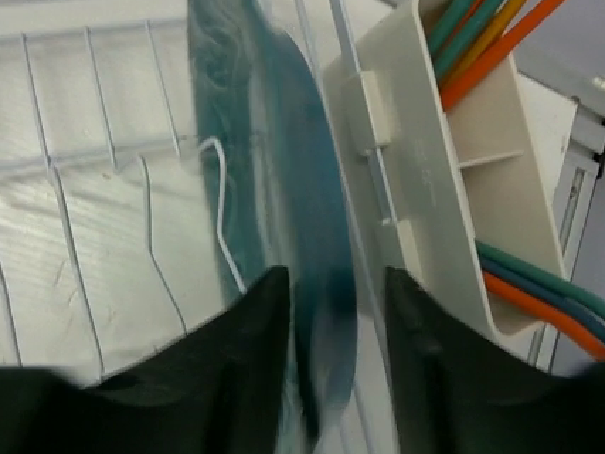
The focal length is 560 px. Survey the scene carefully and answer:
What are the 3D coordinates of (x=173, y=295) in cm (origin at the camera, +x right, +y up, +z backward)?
(-6.9, -3.7, -30.6)

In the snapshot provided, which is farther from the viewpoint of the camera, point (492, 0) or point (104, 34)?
point (104, 34)

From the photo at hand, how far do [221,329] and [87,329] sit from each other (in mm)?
219

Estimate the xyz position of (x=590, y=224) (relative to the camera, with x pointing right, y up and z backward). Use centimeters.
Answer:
(22.1, 0.1, -41.5)

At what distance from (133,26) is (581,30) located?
0.941ft

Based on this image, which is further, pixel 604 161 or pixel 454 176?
pixel 604 161

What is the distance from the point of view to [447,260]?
0.651ft

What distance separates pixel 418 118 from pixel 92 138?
0.599 feet

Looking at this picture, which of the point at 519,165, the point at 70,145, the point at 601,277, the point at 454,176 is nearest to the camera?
the point at 454,176

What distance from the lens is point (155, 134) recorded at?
306mm

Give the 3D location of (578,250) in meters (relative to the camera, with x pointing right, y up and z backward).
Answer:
(0.210, -0.018, -0.412)

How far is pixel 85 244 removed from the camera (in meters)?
0.295

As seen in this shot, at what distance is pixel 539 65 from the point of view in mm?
382

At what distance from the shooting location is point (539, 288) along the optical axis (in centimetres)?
20.3

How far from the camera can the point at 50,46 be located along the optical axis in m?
0.293

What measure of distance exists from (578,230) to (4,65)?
387mm

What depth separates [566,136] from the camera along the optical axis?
38.7 cm

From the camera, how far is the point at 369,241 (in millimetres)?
239

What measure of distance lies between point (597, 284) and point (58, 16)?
15.43 inches

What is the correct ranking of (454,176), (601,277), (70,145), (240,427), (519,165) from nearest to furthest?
1. (240,427)
2. (454,176)
3. (519,165)
4. (70,145)
5. (601,277)

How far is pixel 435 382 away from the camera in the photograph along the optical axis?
0.241 feet

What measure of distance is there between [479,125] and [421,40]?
53mm

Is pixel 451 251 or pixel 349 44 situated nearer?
pixel 451 251
